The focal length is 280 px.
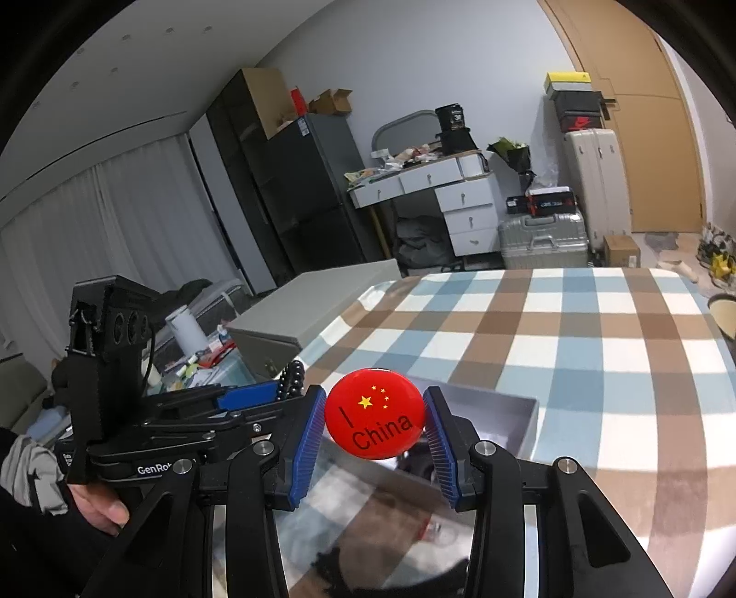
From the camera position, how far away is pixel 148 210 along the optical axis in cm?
228.4

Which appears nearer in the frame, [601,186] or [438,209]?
[601,186]

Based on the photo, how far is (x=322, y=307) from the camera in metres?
0.595

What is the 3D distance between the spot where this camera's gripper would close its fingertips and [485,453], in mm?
66

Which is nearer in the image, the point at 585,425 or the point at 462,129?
the point at 585,425

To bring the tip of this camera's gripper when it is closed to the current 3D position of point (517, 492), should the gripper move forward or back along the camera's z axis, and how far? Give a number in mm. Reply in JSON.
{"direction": "back", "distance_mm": 75}

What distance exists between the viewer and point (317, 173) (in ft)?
6.048

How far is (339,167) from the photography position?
6.197ft

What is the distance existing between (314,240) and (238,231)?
115.9 cm

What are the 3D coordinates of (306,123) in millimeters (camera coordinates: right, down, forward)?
(-496, -1398, 1630)

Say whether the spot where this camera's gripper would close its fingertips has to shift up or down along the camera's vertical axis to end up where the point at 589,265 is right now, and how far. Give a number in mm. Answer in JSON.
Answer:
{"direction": "up", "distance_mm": 317}

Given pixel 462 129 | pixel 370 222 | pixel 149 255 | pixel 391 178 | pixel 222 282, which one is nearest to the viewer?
pixel 462 129

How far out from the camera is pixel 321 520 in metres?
0.217

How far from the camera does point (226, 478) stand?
0.211 ft

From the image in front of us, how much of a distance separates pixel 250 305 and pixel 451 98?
2.043 m

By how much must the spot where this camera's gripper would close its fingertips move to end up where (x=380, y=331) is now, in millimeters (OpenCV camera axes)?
(6, -15, 383)

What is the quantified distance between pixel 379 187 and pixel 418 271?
0.645 meters

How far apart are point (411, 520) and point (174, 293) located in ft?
8.170

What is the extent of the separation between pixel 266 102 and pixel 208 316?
1925mm

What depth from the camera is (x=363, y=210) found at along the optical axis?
2.039m

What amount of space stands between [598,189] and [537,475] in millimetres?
1619

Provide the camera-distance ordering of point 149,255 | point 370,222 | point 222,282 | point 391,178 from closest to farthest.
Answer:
point 391,178 → point 222,282 → point 370,222 → point 149,255

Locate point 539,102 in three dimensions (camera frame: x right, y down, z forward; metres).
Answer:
(1.077, -1.428, 1.215)

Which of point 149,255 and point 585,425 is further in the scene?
point 149,255

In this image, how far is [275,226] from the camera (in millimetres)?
2466

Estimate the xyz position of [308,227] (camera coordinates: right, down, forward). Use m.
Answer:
(-0.555, -0.758, 2.198)

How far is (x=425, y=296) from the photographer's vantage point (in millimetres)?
568
